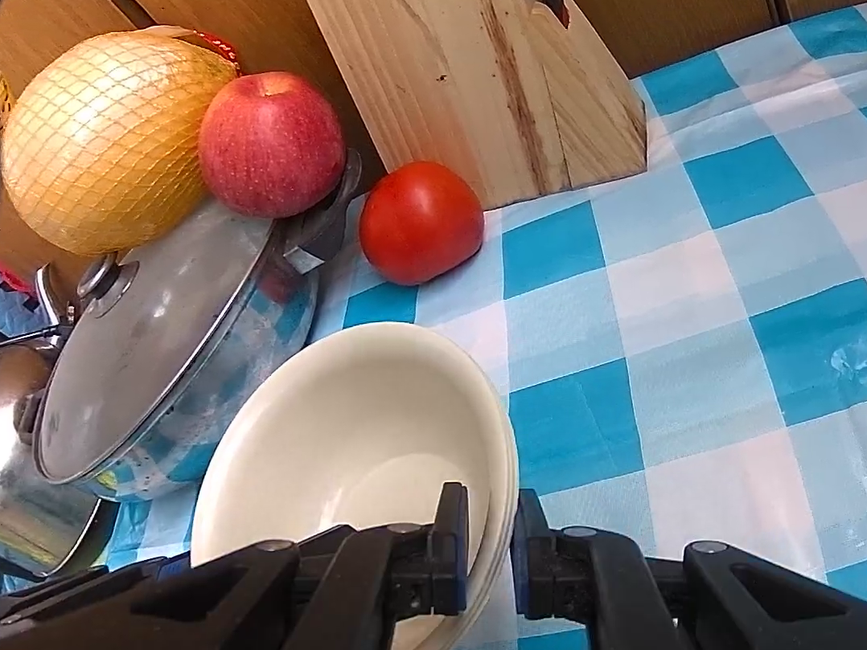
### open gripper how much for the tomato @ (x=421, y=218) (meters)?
around 0.071 m

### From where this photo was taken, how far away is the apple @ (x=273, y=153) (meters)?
around 0.279 m

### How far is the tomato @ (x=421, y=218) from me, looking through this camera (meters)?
around 0.316 m

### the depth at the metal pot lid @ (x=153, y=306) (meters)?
around 0.312 m

